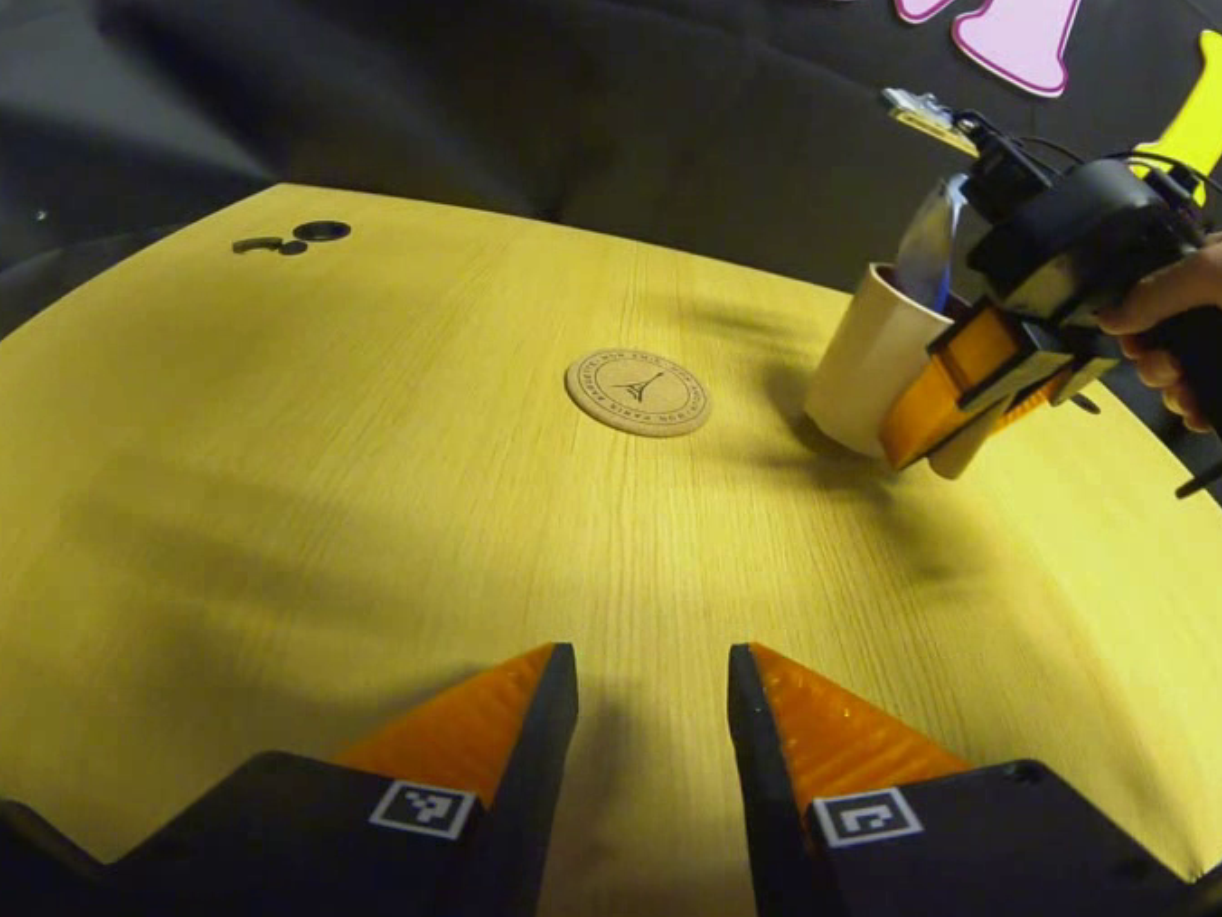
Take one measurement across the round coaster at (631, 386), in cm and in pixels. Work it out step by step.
True size ≈ 9.1 cm
Edges: (566, 374), (710, 410)
Size in pixels = √((710 − 566)² + (410 − 374)²) = 148 px
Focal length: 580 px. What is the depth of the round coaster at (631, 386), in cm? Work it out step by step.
Depth = focal length × true size / size in pixels = 580 × 9.1 / 148 = 35.7 cm
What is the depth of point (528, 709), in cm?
10.8
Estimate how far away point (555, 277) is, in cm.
47.0
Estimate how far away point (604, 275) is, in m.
0.50
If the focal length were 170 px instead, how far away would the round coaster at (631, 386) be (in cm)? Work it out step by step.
Depth = focal length × true size / size in pixels = 170 × 9.1 / 148 = 10.5 cm
